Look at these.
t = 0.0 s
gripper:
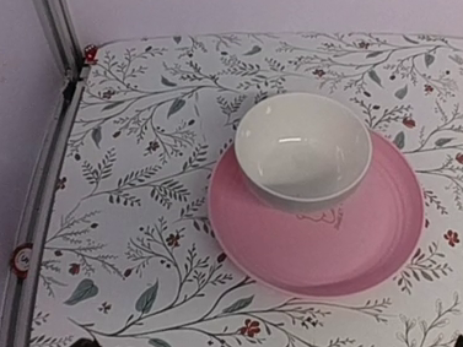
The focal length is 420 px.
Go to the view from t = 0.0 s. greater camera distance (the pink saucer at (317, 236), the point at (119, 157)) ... The point at (119, 157)
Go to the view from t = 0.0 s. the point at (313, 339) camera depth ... 12.5 in
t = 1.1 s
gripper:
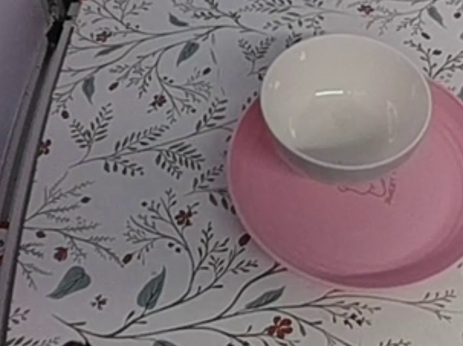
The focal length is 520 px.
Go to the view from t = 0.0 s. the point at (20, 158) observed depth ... 17.8 in
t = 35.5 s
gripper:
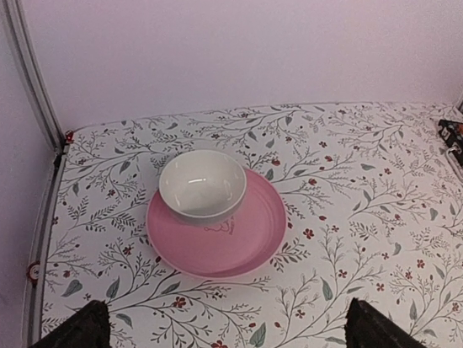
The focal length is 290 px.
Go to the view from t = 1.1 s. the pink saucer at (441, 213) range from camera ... 14.0 in
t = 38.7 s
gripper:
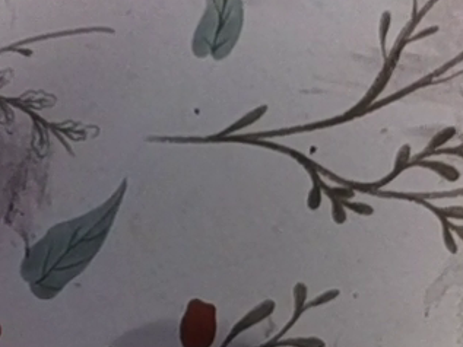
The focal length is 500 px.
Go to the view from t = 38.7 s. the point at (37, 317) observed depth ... 4.0 in
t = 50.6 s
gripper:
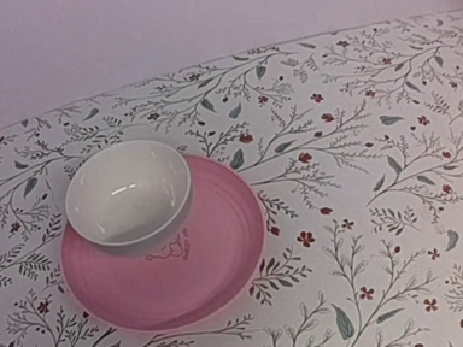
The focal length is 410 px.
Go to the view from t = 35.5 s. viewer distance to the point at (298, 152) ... 20.8 in
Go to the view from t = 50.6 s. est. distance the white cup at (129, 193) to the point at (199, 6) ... 11.1 in
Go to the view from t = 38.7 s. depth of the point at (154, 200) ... 4.0 in
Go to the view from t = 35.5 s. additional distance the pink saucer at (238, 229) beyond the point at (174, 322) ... 3.6 in
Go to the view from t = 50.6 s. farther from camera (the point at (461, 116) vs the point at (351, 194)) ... The point at (461, 116)
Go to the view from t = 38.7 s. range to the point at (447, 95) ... 3.9 in
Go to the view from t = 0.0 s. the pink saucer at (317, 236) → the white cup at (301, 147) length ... 3.3 in
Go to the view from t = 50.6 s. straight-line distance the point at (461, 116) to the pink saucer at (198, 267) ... 15.3 in
